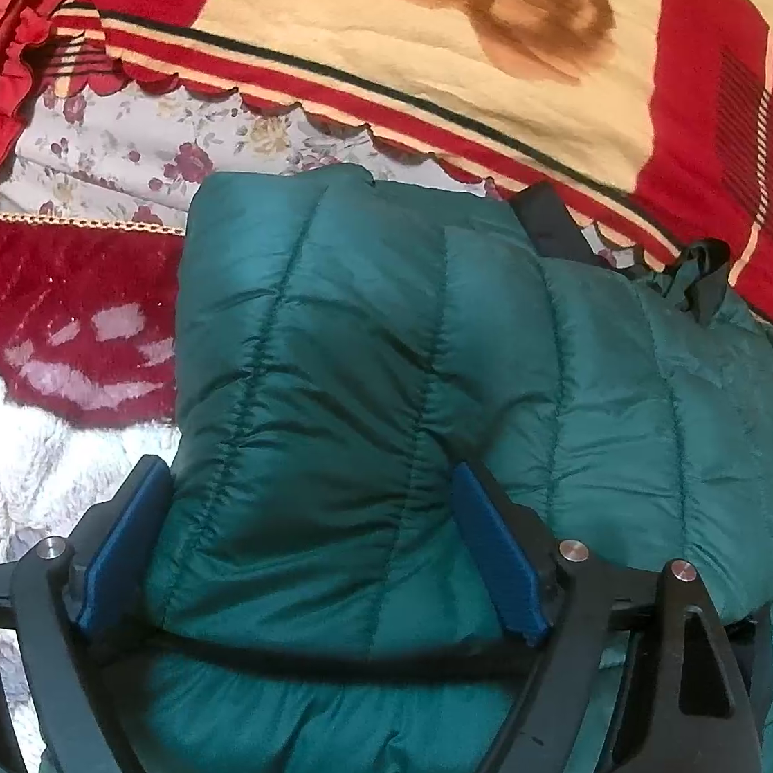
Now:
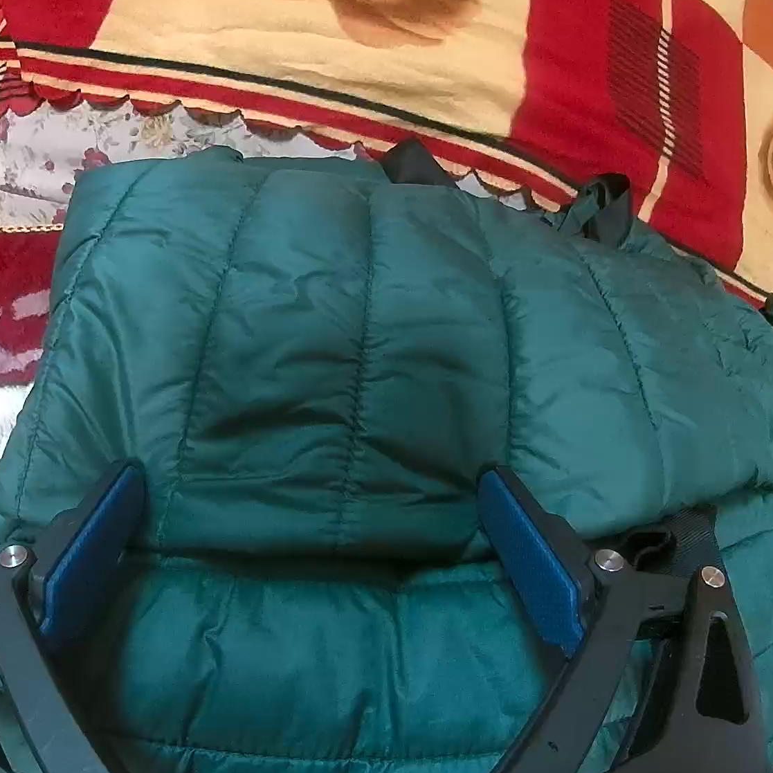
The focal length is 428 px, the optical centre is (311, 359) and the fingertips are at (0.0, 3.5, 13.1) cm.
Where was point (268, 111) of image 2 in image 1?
[399, 130]
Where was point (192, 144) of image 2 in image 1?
[309, 155]
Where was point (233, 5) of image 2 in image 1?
[362, 4]
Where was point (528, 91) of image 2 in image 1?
[655, 147]
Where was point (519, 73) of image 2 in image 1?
[647, 126]
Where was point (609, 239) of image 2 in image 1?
[707, 308]
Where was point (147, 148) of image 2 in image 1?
[257, 152]
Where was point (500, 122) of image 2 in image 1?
[627, 177]
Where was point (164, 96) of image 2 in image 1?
[281, 95]
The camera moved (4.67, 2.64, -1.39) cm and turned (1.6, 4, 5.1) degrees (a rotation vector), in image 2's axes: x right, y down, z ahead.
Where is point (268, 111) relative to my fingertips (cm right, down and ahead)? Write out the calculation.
Same point in image 1: (399, 130)
Lens distortion: too large to triangulate
Estimated depth: about 21.8 cm
Right of the camera: about -2.5 cm
Down from the camera: about -14.4 cm
From the fingertips = (right, down, depth) - fingertips = (-2.5, -14.4, 21.8) - (0.0, 3.5, 13.1) = (-2.5, -17.9, 8.7) cm
Is that point where the fingertips would close? no
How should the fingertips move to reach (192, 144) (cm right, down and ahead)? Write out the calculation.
Same point in image 1: (309, 155)
Lens distortion: too large to triangulate
Estimated depth: about 22.6 cm
Right of the camera: about -7.1 cm
Down from the camera: about -12.8 cm
From the fingertips = (right, down, depth) - fingertips = (-7.1, -12.8, 22.6) - (0.0, 3.5, 13.1) = (-7.1, -16.3, 9.5) cm
Is that point where the fingertips would close? no
